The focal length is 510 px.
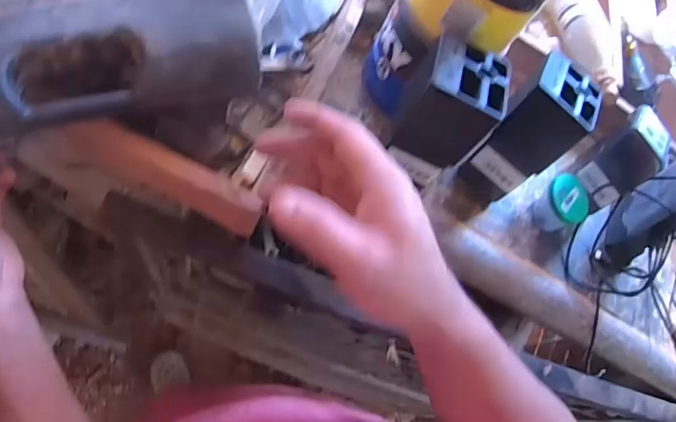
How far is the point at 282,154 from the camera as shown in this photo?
339 mm

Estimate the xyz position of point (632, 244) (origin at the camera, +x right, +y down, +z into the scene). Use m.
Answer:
(0.345, 0.046, 0.507)

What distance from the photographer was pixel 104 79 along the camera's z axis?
0.352 metres

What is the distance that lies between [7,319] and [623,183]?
0.575 meters

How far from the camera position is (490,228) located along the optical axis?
0.490m

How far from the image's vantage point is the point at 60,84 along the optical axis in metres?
0.330

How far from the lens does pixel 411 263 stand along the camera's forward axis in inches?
11.42

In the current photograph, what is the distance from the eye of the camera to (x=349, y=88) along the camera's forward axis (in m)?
0.495

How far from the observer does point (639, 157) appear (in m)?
0.445

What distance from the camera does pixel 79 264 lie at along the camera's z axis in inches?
52.19

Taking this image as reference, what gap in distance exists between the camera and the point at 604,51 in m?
0.511

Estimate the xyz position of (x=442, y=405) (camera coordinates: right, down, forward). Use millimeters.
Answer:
(86, 144, 358)

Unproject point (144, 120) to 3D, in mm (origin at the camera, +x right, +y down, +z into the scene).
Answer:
(-148, -70, 364)
